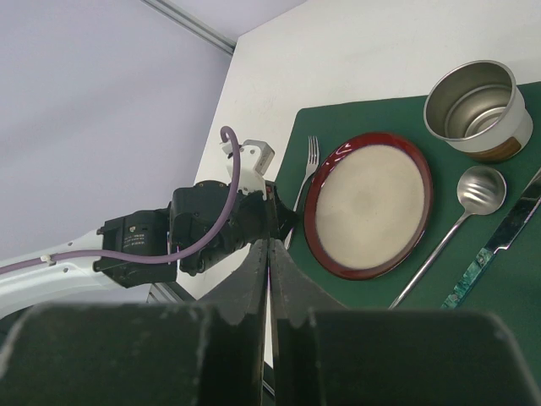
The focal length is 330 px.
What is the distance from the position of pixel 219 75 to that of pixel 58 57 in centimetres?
41.8

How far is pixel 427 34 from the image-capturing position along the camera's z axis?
0.450 m

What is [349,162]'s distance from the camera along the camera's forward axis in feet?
1.591

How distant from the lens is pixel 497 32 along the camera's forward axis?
377 mm

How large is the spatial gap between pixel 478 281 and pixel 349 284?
0.157m

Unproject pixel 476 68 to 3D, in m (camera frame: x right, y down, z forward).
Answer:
(0.193, -0.131, 0.308)

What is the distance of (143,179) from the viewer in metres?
0.920

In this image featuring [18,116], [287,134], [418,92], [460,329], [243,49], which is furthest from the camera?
[243,49]

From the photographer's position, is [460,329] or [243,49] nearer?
[460,329]

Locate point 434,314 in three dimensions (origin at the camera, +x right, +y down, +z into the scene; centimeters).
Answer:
(1.7, 1.1, 3.4)

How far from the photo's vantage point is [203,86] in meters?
0.981

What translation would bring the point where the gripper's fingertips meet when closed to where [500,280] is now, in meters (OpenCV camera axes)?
(0.221, 0.052, 0.163)

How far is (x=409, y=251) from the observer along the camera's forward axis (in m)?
0.370

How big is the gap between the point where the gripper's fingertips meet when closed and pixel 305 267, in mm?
373

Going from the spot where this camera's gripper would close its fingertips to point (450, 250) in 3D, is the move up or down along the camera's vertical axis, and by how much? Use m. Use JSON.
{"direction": "down", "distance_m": 0.029}

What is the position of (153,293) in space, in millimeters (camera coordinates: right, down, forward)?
(-344, 250, 958)

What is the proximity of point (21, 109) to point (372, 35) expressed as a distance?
0.760m

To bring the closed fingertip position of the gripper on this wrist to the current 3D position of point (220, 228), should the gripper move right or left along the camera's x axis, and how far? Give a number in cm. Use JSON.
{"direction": "left", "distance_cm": 5.3}

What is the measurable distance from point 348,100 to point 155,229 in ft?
1.188

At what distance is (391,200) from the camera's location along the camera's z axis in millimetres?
416

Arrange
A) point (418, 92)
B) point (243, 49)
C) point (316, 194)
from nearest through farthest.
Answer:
point (418, 92) → point (316, 194) → point (243, 49)

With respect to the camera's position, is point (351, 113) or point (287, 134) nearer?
point (351, 113)

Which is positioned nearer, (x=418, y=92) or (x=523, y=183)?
(x=523, y=183)

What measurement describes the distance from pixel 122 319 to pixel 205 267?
1.254ft

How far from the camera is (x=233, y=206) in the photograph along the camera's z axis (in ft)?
1.228

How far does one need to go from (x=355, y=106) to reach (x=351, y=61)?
9.7 cm

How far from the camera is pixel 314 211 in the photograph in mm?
513
